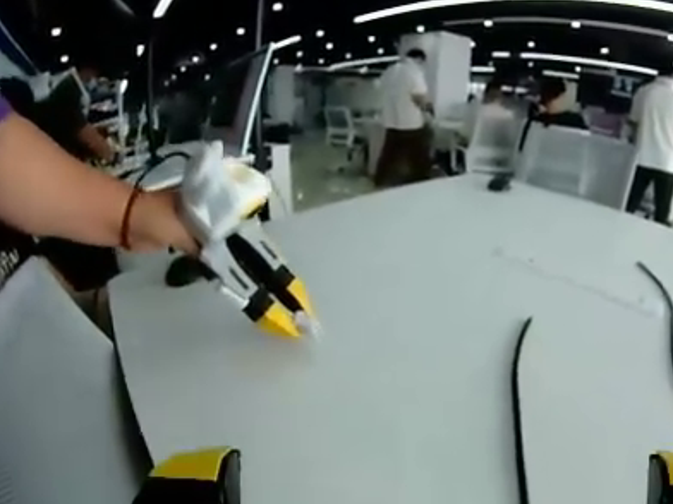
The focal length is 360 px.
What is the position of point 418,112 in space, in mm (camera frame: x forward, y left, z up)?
(3662, -807, 1520)

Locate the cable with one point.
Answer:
[517, 422]

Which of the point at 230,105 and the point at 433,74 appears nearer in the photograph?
the point at 230,105

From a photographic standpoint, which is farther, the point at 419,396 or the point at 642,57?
the point at 642,57

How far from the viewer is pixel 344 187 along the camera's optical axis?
4.24 metres

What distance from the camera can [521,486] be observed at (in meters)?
0.20

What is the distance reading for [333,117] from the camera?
5057 millimetres

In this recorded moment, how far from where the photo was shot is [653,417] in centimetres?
22.0

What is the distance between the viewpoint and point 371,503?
21.4 cm

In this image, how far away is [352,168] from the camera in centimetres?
504.6

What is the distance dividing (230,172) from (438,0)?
4.82 metres

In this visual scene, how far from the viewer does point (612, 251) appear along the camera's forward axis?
578 millimetres

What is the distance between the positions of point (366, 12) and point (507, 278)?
17.830 ft

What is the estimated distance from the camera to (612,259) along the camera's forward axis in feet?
1.78

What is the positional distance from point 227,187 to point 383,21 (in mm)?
5886

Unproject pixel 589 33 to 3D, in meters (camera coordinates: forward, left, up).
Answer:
(3.844, -3.534, 3.554)

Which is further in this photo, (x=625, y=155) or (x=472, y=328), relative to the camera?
(x=625, y=155)

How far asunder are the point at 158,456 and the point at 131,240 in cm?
20.2
